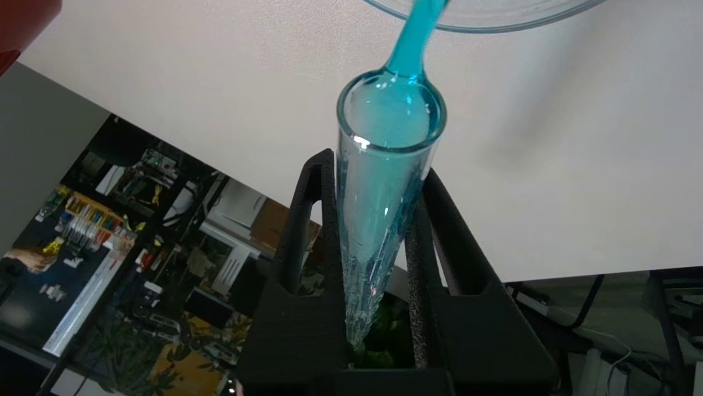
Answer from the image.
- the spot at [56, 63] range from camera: 40 cm
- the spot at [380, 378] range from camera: 7 cm
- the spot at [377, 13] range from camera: 17 cm
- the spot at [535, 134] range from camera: 19 cm
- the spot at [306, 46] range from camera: 21 cm
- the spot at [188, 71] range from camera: 29 cm
